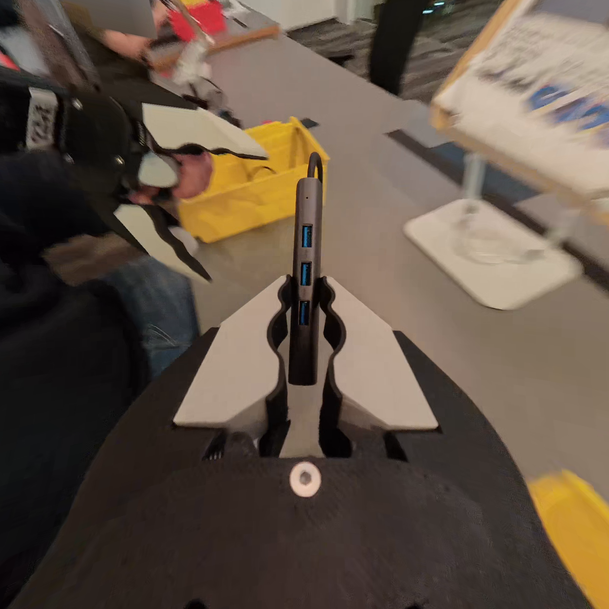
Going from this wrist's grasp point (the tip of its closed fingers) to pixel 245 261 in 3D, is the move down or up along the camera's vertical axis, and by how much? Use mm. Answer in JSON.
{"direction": "up", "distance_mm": 68}

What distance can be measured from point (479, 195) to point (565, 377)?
0.37 meters

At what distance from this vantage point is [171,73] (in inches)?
52.88

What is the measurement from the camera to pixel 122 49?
1.43 m

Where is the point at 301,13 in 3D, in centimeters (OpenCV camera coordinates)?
(-4.6, -441.3, 387.9)

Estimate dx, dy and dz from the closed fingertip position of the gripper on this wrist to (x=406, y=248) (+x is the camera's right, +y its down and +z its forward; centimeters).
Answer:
(18.3, -8.7, 31.0)

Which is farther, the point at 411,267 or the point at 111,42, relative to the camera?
the point at 111,42

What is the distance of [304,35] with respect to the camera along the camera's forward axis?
12.641ft

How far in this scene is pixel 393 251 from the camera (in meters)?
0.46

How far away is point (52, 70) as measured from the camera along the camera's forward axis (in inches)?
58.22

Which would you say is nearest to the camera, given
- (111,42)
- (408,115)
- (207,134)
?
(207,134)

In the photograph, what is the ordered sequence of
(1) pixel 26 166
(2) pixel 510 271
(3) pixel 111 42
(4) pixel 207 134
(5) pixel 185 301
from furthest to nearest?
(3) pixel 111 42 → (5) pixel 185 301 → (2) pixel 510 271 → (1) pixel 26 166 → (4) pixel 207 134

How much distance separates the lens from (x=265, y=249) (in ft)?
1.65

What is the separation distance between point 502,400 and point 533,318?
0.14 metres

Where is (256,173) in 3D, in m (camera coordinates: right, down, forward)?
(-0.118, -0.322, 0.627)

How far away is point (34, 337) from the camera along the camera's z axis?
26.3 centimetres

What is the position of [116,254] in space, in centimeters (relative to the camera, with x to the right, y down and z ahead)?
(-119.1, -31.5, 162.2)

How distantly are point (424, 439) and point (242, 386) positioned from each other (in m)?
0.05

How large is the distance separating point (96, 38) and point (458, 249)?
2145mm

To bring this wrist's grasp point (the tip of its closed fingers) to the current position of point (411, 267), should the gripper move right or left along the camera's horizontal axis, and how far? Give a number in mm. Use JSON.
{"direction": "right", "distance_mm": 183}

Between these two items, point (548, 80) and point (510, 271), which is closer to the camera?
point (548, 80)

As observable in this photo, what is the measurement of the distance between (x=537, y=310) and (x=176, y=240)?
1.568ft

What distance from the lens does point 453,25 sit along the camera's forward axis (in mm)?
3257

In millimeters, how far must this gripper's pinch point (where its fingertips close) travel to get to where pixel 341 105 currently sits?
942

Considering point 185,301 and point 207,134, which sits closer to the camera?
point 207,134

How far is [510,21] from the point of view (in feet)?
1.02

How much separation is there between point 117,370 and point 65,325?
0.08m
